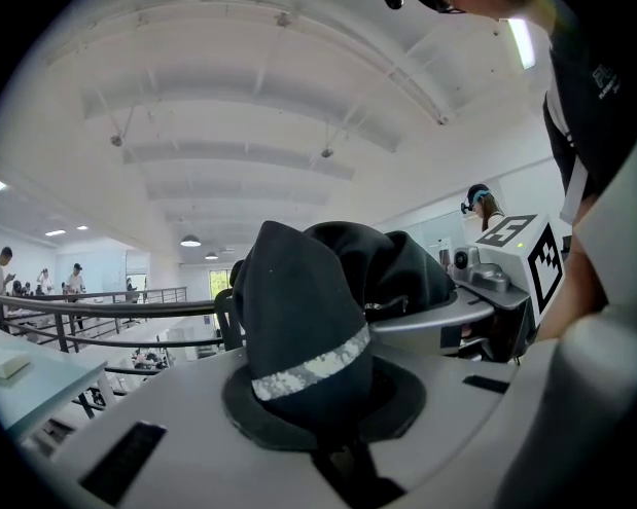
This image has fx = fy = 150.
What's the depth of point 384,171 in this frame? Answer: ~10.4 feet.
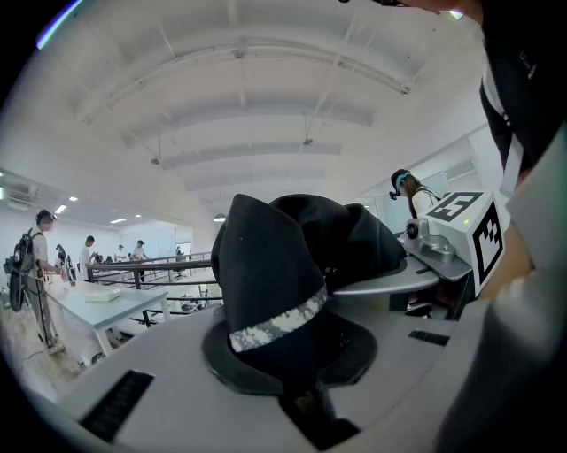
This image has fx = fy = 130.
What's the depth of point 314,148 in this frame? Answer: ~11.5 feet.
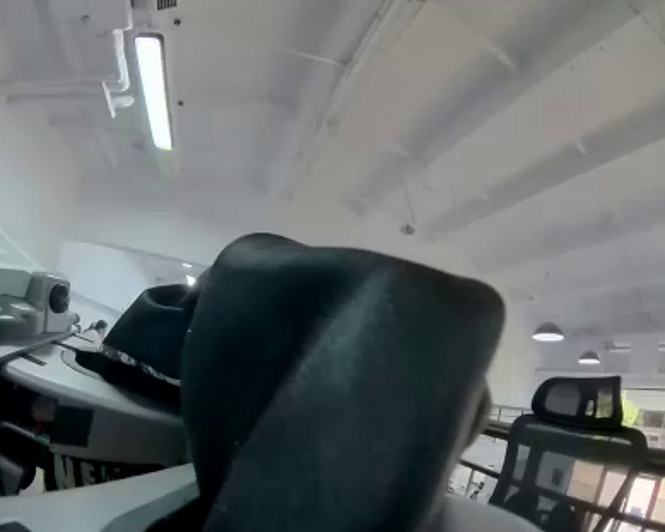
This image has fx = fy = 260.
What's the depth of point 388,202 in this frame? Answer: ~12.9 feet.
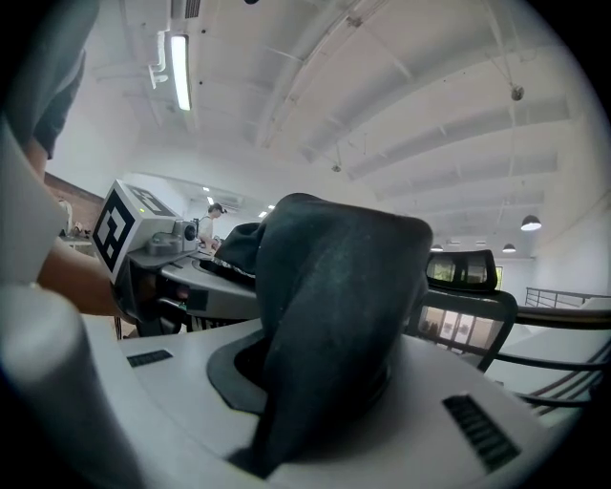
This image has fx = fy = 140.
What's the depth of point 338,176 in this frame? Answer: ~12.7 feet.
